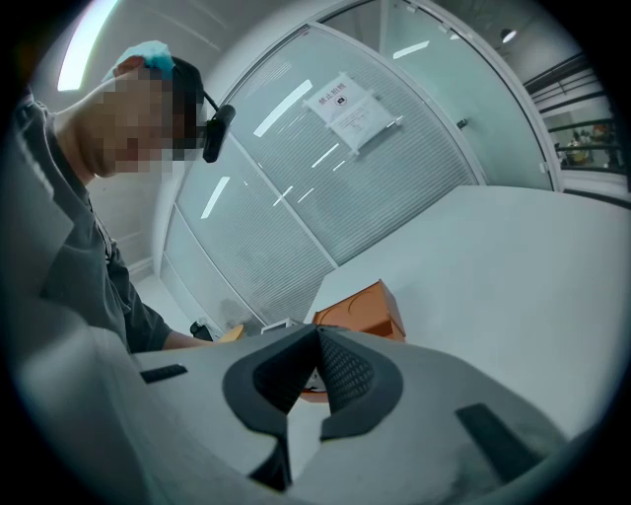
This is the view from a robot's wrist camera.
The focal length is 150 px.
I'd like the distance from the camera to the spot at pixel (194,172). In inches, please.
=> 43.2
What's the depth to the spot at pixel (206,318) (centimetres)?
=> 195.8
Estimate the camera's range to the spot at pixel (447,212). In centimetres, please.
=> 50.0
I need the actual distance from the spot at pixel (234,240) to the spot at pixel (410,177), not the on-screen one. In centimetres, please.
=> 139.0
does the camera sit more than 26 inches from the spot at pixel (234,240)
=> Yep
